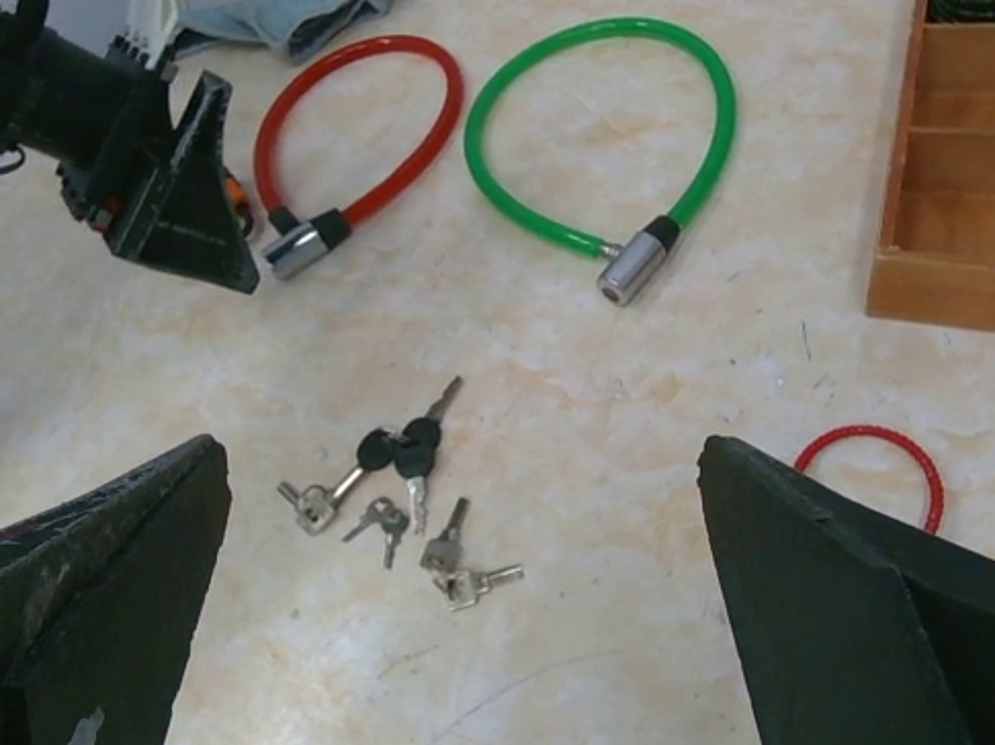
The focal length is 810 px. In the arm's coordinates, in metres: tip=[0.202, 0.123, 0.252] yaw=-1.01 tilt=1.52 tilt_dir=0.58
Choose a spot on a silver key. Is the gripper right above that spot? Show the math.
Silver key: at (469, 584)
Going straight down, the gripper lands at: (630, 728)
Error right in the picture ≈ -0.070 m
Error up in the picture ≈ 0.069 m
Picture right, in the arm's axes = (cos(yaw), sin(yaw)) = (cos(-1.01), sin(-1.01)) = (0.532, -0.847)
Picture up, in the arm's axes = (-sin(yaw), cos(yaw)) = (0.847, 0.532)
Move = error right × picture right + error up × picture up = -0.070 × (0.532, -0.847) + 0.069 × (0.847, 0.532) = (0.021, 0.096) m
Target = tip + move = (0.202, 0.123) + (0.021, 0.096) = (0.223, 0.219) m
Distance to move = √(0.021² + 0.096²) = 0.098 m
Lined up (within 0.02 m)? 0.098 ≥ 0.02, so no
